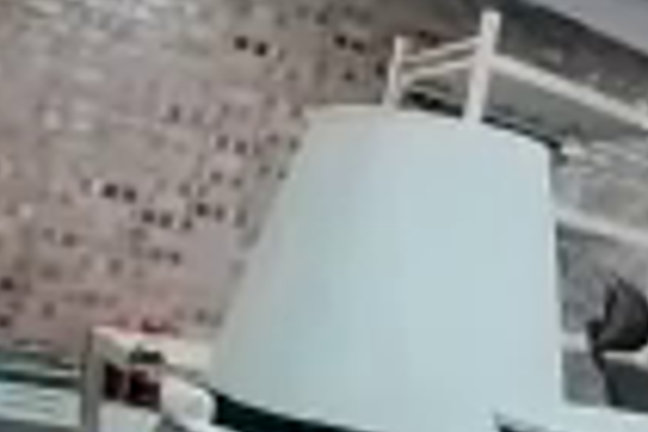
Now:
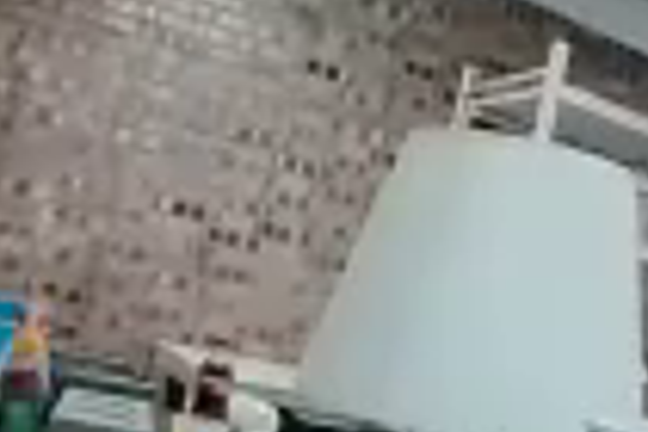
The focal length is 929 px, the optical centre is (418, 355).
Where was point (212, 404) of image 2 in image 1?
[145, 390]
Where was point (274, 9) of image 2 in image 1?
out of view
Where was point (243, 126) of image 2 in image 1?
[173, 105]
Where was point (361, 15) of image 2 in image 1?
out of view
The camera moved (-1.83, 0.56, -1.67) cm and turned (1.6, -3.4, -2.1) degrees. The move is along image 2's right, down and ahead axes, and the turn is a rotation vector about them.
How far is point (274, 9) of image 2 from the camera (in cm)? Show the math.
In image 1: out of view, so can't triangulate
Depth ≈ 296.5 cm
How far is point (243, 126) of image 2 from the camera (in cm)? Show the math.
In image 1: (173, 105)
Lens distortion: too large to triangulate
Depth ≈ 295.9 cm
